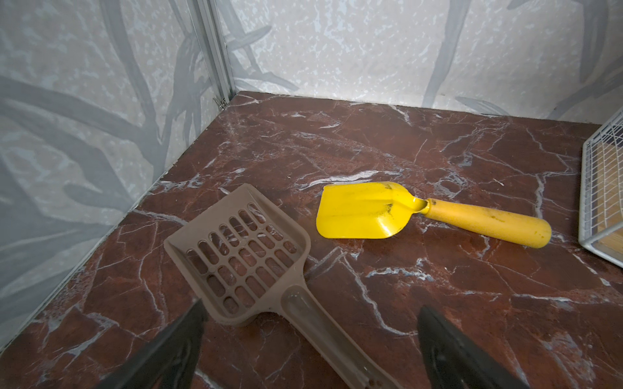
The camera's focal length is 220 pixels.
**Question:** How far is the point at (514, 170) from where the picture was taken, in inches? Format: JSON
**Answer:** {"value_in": 10.5}

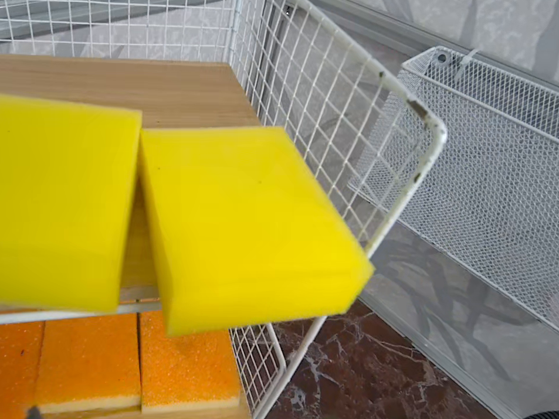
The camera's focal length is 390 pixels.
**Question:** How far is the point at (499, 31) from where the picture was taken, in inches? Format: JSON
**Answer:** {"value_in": 22.0}

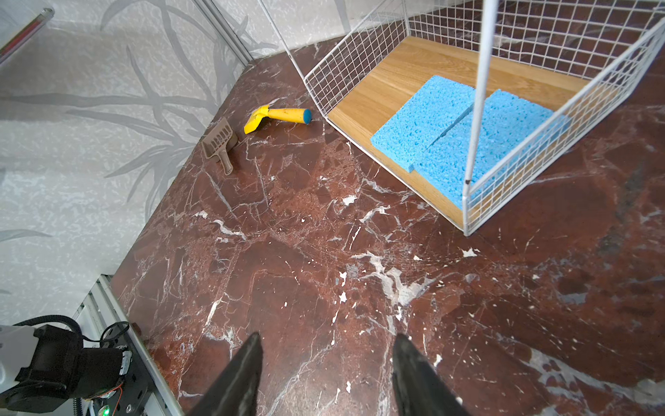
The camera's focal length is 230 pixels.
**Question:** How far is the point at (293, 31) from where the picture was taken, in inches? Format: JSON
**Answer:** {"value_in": 25.0}

